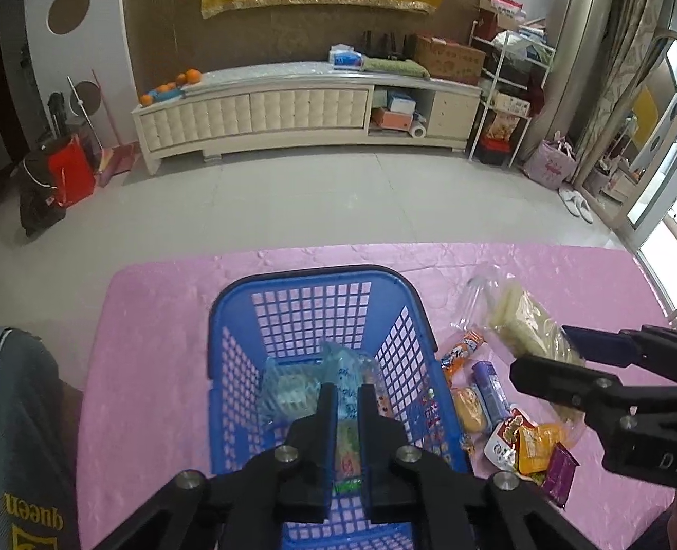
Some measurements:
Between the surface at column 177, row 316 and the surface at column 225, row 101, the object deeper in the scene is the surface at column 225, row 101.
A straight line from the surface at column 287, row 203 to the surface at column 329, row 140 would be 46.2cm long.
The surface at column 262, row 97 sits 119.6cm from the camera.
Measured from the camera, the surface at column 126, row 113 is 128.8cm away.
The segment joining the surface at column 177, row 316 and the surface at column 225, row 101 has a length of 116.9cm.
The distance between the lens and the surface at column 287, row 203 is 119.8cm.
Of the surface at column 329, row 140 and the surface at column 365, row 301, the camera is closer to the surface at column 365, row 301.
